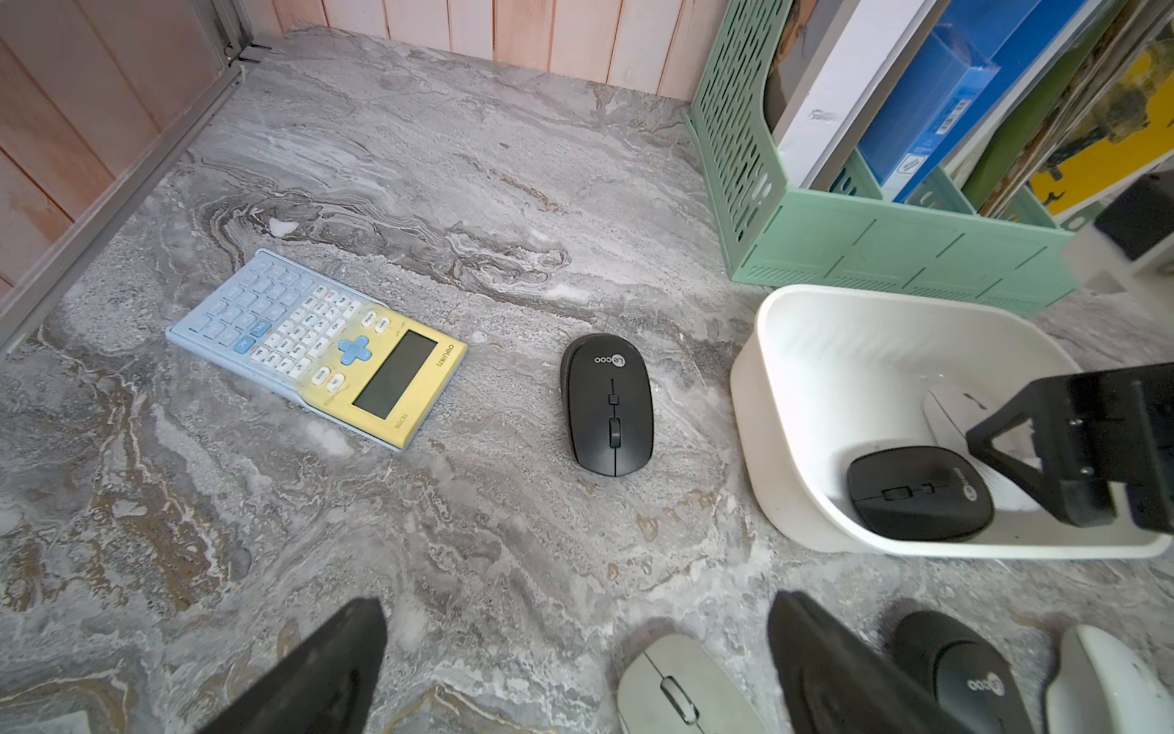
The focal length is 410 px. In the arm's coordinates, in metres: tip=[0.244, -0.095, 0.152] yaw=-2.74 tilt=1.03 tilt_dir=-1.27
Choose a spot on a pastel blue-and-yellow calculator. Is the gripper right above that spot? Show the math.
Pastel blue-and-yellow calculator: at (317, 347)
Where the gripper would land: (533, 630)
Error right in the picture: about -0.142 m
Error up in the picture: about 0.143 m
Picture right, in the arm's axes = (cos(yaw), sin(yaw)) = (cos(-2.74), sin(-2.74)) = (-0.920, -0.391)
Picture up, in the arm's axes = (-sin(yaw), cos(yaw)) = (0.391, -0.920)
Move = error right * picture right + error up * picture up = -0.142 * (-0.920, -0.391) + 0.143 * (0.391, -0.920) = (0.187, -0.076) m
Goal = tip + move = (0.244, -0.095) + (0.187, -0.076) = (0.431, -0.171) m
Length of the move = sqrt(0.187^2 + (-0.076)^2) = 0.202 m
Lined up (within 0.02 m)? 0.202 >= 0.02, so no
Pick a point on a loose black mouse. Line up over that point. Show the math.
Loose black mouse: at (606, 405)
Where the gripper would land: (533, 630)
Error right in the picture: about 0.038 m
Error up in the picture: about 0.113 m
Picture right, in the arm's axes = (cos(yaw), sin(yaw)) = (cos(-2.74), sin(-2.74)) = (-0.920, -0.391)
Picture up, in the arm's axes = (-sin(yaw), cos(yaw)) = (0.391, -0.920)
Move = error right * picture right + error up * picture up = 0.038 * (-0.920, -0.391) + 0.113 * (0.391, -0.920) = (0.009, -0.119) m
Goal = tip + move = (0.244, -0.095) + (0.009, -0.119) = (0.253, -0.214) m
Length of the move = sqrt(0.009^2 + (-0.119)^2) = 0.119 m
Lined up before the move (within 0.02 m)? 0.119 >= 0.02, so no
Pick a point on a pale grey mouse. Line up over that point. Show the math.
Pale grey mouse: at (686, 692)
Where the gripper would land: (533, 630)
Error right in the picture: about 0.071 m
Error up in the picture: about -0.025 m
Picture right, in the arm's axes = (cos(yaw), sin(yaw)) = (cos(-2.74), sin(-2.74)) = (-0.920, -0.391)
Picture up, in the arm's axes = (-sin(yaw), cos(yaw)) = (0.391, -0.920)
Move = error right * picture right + error up * picture up = 0.071 * (-0.920, -0.391) + (-0.025) * (0.391, -0.920) = (-0.075, -0.005) m
Goal = tip + move = (0.244, -0.095) + (-0.075, -0.005) = (0.169, -0.100) m
Length of the move = sqrt((-0.075)^2 + (-0.005)^2) = 0.075 m
Lined up before the move (within 0.02 m)? 0.075 >= 0.02, so no
